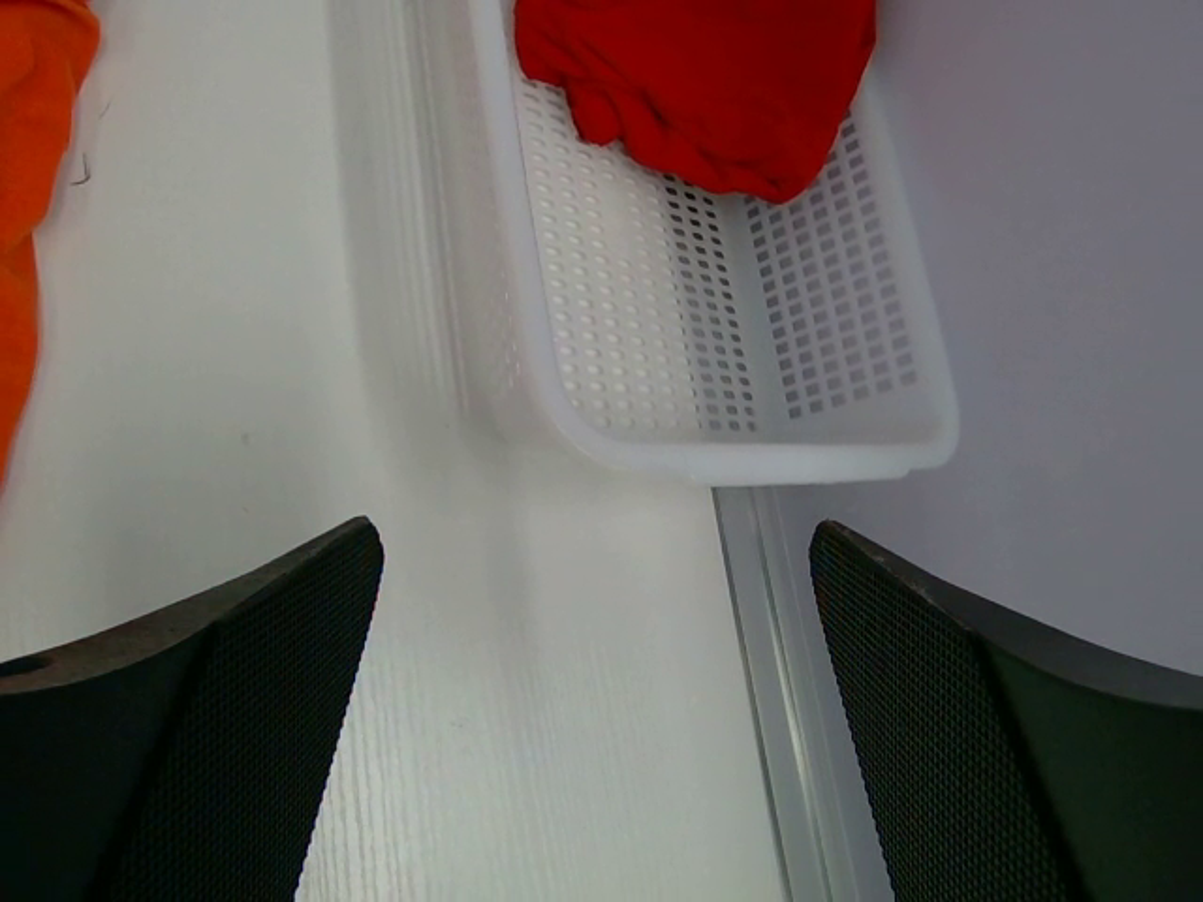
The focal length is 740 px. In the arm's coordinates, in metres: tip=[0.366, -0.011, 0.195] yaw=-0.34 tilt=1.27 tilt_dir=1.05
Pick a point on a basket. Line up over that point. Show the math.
Basket: at (653, 324)
Spot straight below the gripper: (371, 625)
Error right in the image ≈ 0.136 m
Error up in the image ≈ 0.175 m
Image right, in the arm's axes = (cos(yaw), sin(yaw)) = (cos(-0.34), sin(-0.34)) = (0.943, -0.333)
Image up, in the arm's axes = (-sin(yaw), cos(yaw)) = (0.333, 0.943)
Move = error right × image right + error up × image up = 0.136 × (0.943, -0.333) + 0.175 × (0.333, 0.943) = (0.187, 0.120) m
Goal = tip + move = (0.366, -0.011) + (0.187, 0.120) = (0.553, 0.109) m
Distance to move = √(0.187² + 0.120²) = 0.222 m
Already lined up (within 0.02 m)? 0.222 ≥ 0.02, so no
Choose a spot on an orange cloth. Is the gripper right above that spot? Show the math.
Orange cloth: at (47, 36)
Spot straight below the gripper: (371, 625)
Error right in the image ≈ -0.147 m
Error up in the image ≈ 0.195 m
Image right, in the arm's axes = (cos(yaw), sin(yaw)) = (cos(-0.34), sin(-0.34)) = (0.943, -0.333)
Image up, in the arm's axes = (-sin(yaw), cos(yaw)) = (0.333, 0.943)
Move = error right × image right + error up × image up = -0.147 × (0.943, -0.333) + 0.195 × (0.333, 0.943) = (-0.074, 0.233) m
Goal = tip + move = (0.366, -0.011) + (-0.074, 0.233) = (0.292, 0.222) m
Distance to move = √((-0.074)² + 0.233²) = 0.244 m
Lined up (within 0.02 m)? 0.244 ≥ 0.02, so no
